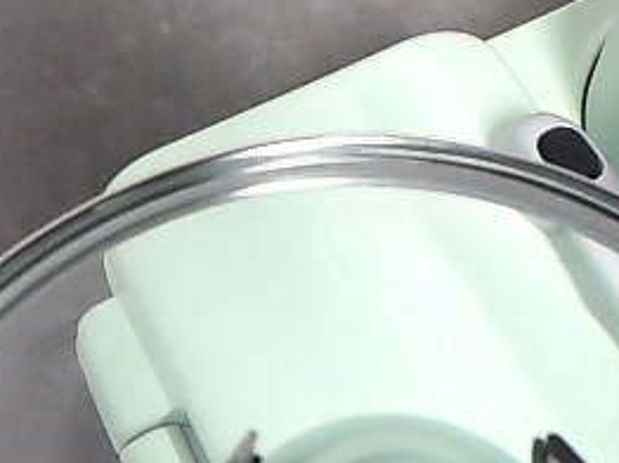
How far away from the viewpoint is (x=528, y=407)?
0.343m

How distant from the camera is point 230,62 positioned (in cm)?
50.6

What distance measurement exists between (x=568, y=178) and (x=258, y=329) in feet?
0.623

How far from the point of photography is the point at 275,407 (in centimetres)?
34.5

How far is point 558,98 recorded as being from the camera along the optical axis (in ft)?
1.395

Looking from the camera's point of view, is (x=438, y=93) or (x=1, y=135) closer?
(x=438, y=93)

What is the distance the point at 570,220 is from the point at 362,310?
180mm

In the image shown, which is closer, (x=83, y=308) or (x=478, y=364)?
(x=478, y=364)

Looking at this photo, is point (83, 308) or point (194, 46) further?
point (194, 46)

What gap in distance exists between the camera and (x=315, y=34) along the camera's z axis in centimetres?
51.2

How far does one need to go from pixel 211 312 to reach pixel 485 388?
9.4 centimetres

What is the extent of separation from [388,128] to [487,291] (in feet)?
0.234

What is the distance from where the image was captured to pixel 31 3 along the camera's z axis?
52.1cm

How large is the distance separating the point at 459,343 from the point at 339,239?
55 millimetres

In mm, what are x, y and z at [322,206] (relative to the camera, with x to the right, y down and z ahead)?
(5, -9, 374)

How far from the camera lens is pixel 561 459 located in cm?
11.1

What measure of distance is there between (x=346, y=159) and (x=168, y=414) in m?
0.199

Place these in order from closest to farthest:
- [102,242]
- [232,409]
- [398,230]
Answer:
[102,242]
[232,409]
[398,230]

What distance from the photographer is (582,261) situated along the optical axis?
36.4 centimetres

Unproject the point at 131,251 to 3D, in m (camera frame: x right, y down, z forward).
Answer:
(-0.060, 0.007, 0.367)

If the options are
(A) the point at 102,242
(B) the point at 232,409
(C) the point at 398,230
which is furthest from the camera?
(C) the point at 398,230

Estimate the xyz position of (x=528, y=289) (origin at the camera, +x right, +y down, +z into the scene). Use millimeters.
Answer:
(74, 20, 360)

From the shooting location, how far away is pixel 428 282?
1.189 feet
